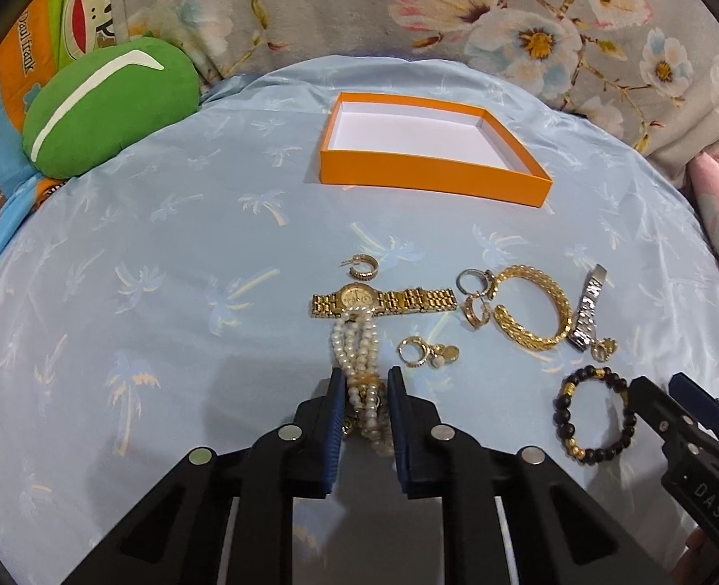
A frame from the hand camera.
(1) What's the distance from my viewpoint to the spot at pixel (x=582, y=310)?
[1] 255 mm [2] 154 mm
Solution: [2] 154 mm
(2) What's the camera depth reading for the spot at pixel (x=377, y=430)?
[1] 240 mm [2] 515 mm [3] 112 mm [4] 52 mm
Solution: [3] 112 mm
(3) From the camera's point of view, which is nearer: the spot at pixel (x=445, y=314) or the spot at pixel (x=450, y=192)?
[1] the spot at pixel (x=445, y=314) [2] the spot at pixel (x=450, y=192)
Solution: [1] the spot at pixel (x=445, y=314)
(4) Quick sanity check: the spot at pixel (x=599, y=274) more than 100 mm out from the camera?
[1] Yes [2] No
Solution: [1] Yes
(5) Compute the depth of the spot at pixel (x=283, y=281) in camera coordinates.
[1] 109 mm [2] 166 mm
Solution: [2] 166 mm
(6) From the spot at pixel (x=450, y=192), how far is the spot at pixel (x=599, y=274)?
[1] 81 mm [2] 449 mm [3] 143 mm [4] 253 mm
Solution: [3] 143 mm
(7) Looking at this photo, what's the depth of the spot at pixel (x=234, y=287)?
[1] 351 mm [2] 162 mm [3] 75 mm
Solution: [2] 162 mm
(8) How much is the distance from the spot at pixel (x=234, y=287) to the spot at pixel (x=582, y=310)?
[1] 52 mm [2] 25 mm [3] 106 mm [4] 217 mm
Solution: [4] 217 mm
